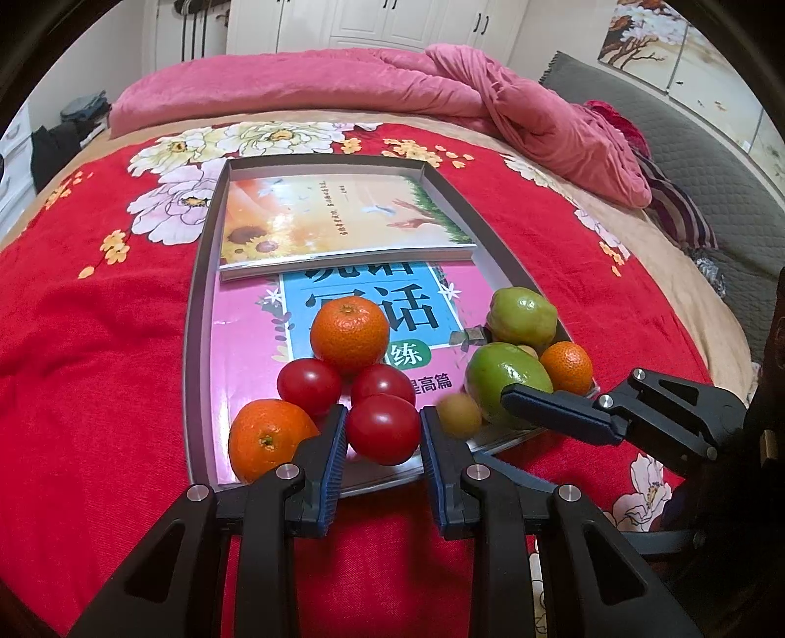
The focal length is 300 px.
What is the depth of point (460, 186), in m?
0.329
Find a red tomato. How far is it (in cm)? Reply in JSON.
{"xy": [382, 426], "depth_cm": 10.3}
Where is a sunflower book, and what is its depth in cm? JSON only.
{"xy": [293, 222], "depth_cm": 21.9}
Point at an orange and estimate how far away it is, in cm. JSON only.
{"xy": [268, 430], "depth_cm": 9.8}
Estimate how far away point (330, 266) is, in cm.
20.6
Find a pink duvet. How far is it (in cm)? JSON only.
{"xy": [448, 83], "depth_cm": 54.3}
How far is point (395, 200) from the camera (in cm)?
27.4
